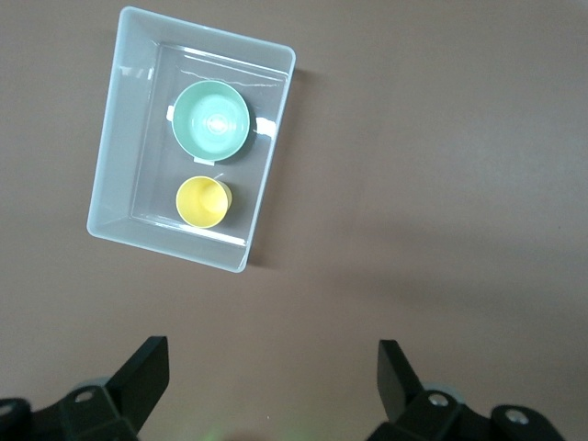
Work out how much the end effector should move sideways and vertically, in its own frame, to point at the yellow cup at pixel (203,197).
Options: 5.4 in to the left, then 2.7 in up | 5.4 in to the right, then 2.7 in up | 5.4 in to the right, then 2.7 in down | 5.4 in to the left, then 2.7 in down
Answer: 5.4 in to the left, then 2.7 in up
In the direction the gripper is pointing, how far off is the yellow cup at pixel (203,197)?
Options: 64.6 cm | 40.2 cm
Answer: 40.2 cm
